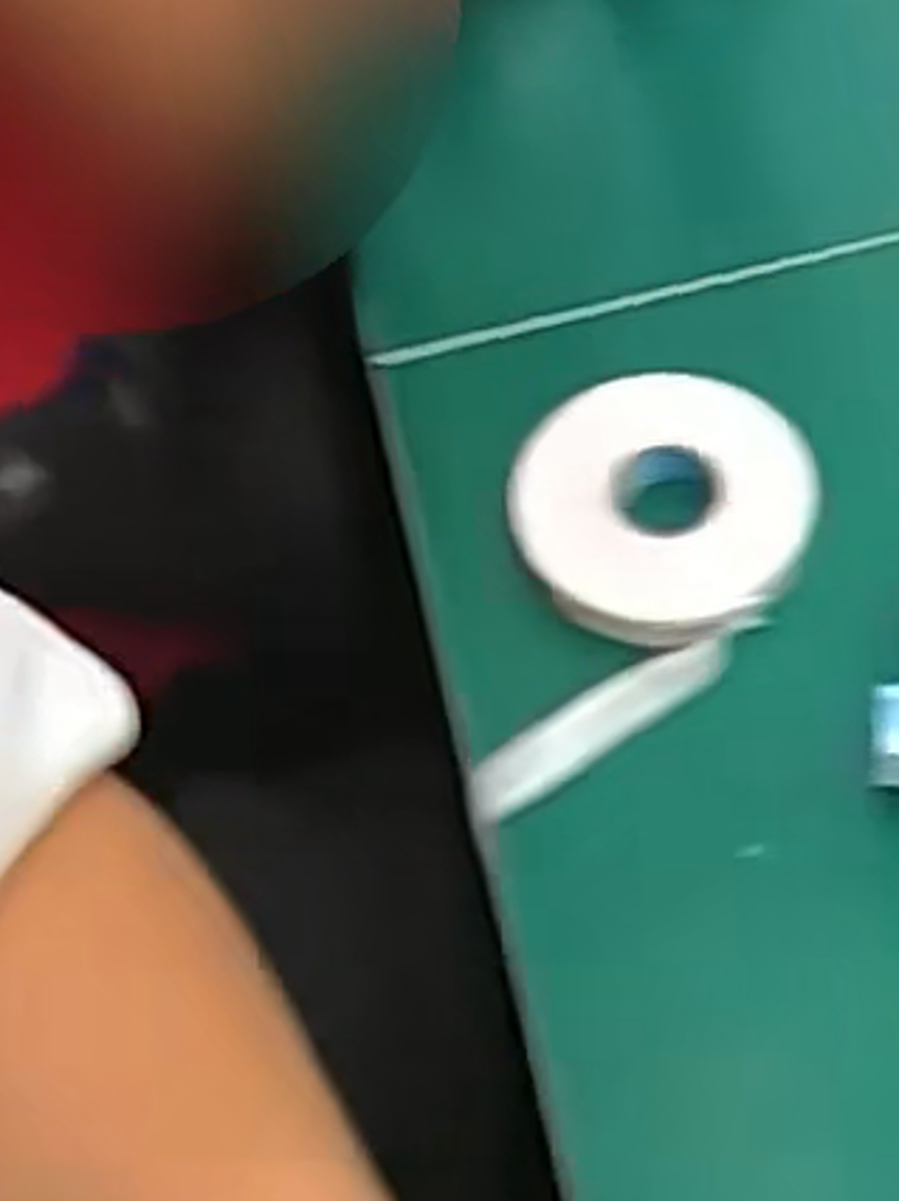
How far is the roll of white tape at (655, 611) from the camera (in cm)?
65.0
